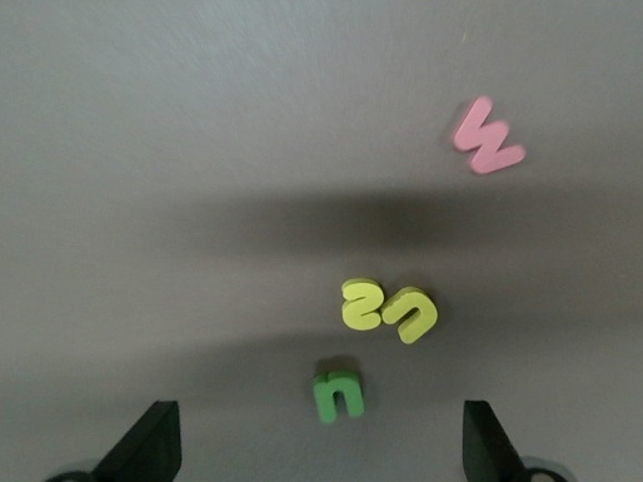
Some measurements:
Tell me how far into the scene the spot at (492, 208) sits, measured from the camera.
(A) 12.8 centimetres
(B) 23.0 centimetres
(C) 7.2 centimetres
B
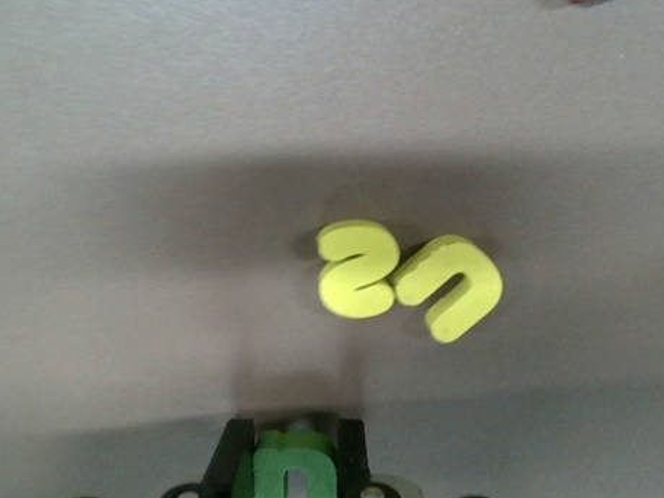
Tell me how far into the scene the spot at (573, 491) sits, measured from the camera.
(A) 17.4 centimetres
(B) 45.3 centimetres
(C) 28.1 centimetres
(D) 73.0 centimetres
A
